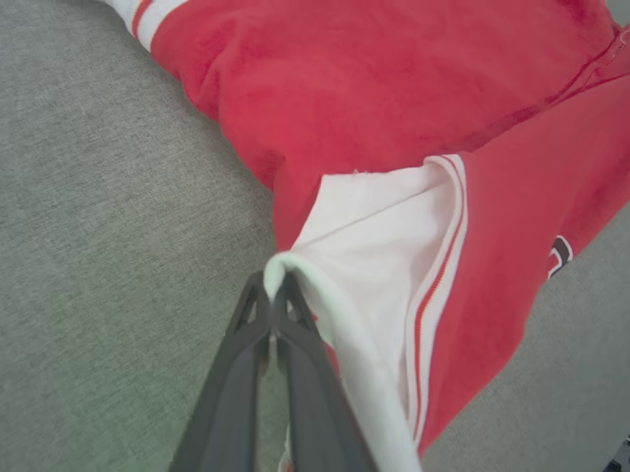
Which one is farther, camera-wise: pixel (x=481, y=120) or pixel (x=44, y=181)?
pixel (x=481, y=120)

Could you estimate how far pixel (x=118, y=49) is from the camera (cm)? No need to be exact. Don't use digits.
fourteen centimetres

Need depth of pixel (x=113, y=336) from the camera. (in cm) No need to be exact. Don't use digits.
twelve centimetres

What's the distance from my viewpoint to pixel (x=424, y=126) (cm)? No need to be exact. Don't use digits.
eighteen centimetres

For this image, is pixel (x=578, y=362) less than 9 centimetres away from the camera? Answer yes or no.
no

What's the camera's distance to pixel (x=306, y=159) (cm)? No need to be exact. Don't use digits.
fourteen centimetres

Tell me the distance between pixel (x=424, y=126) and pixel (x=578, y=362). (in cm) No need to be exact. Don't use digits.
seventeen centimetres

